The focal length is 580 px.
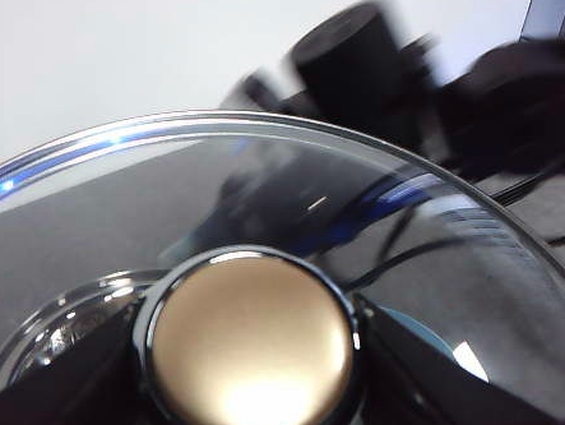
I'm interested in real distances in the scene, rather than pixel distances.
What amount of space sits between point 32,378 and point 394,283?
0.456 feet

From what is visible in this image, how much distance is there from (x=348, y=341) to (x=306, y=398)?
14mm

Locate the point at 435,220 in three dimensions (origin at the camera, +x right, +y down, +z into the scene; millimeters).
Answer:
(52, 3, 203)

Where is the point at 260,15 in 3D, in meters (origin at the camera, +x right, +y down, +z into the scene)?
(-0.039, -0.355, 1.038)

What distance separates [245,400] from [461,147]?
291mm

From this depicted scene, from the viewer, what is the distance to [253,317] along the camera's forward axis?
0.107m

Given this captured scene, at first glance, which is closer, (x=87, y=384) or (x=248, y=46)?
(x=87, y=384)

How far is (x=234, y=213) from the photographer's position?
0.677ft

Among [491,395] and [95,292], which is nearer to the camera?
[491,395]

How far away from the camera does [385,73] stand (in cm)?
32.3

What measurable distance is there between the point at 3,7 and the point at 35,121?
0.173 metres

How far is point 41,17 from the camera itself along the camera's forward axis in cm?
76.9

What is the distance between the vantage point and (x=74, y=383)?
0.293 feet

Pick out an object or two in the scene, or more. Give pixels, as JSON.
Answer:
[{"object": "glass lid", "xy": [87, 222]}]

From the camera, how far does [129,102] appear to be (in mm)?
938

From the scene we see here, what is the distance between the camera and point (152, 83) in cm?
94.9

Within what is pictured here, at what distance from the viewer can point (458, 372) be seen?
96 millimetres

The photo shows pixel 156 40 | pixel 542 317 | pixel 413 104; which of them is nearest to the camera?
pixel 542 317
